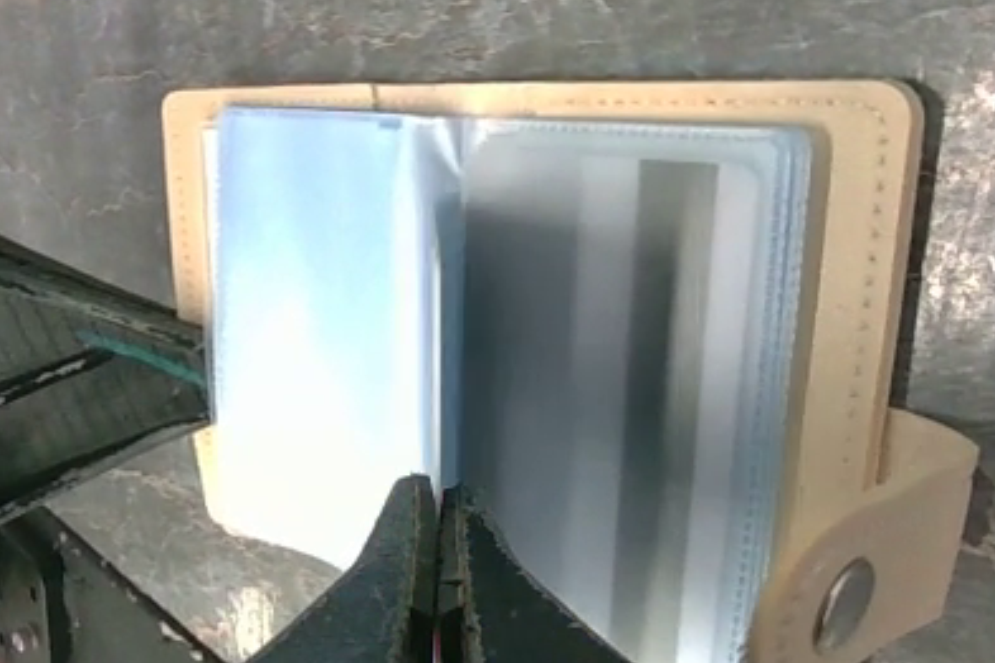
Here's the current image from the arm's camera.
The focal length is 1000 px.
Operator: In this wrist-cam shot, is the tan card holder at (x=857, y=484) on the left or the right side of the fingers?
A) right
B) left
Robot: A) right
